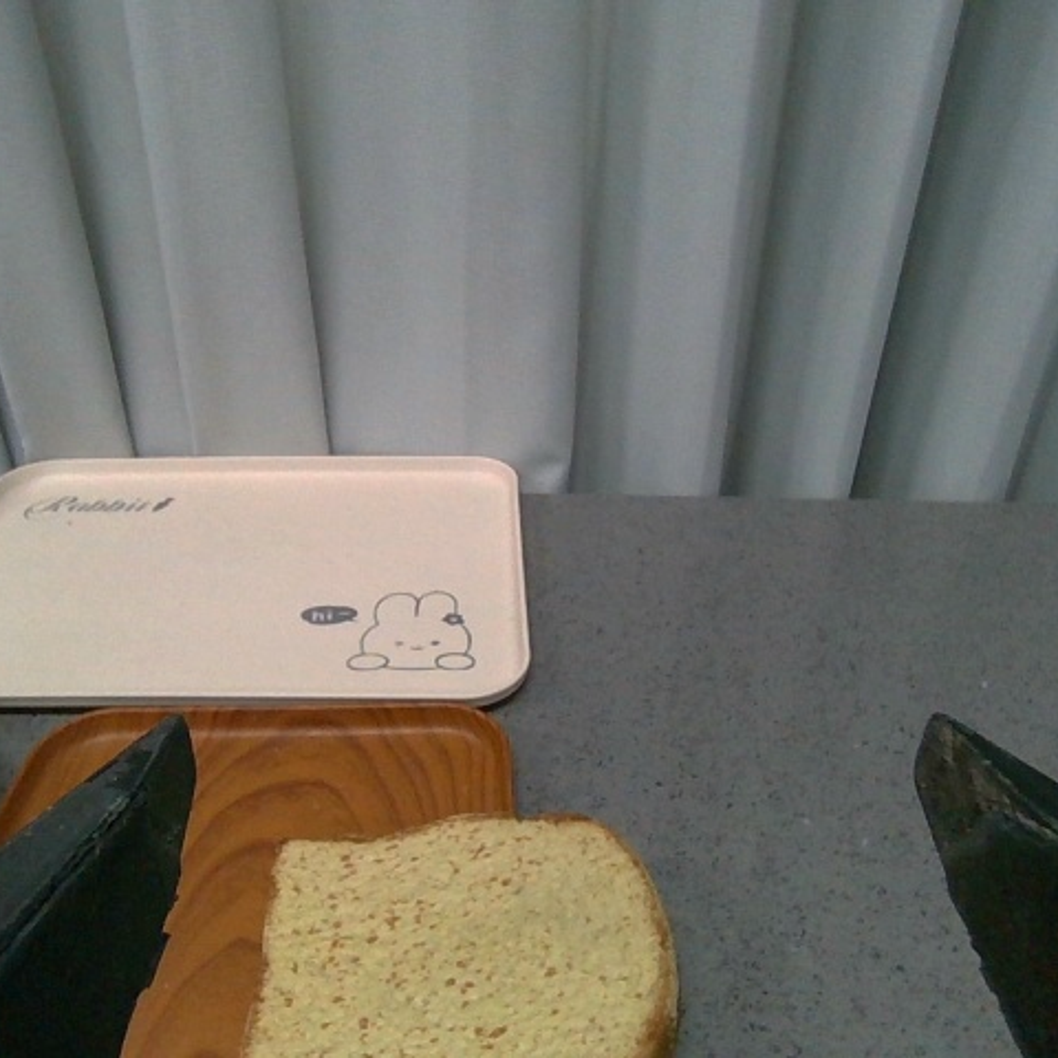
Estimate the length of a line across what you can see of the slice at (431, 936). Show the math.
True span ≈ 14.1 cm
Edge pixels: (265, 936), (668, 936)
Span in pixels = 668 - 265 = 403 px
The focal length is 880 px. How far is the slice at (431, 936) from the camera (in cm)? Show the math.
Depth = focal length * true span / span in pixels = 880 * 14.1 / 403 = 30.8 cm
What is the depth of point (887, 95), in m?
0.507
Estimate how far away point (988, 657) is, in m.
0.474
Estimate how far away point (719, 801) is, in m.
0.392
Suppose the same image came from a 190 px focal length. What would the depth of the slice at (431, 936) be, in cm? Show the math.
Depth = focal length * true span / span in pixels = 190 * 14.1 / 403 = 6.6 cm
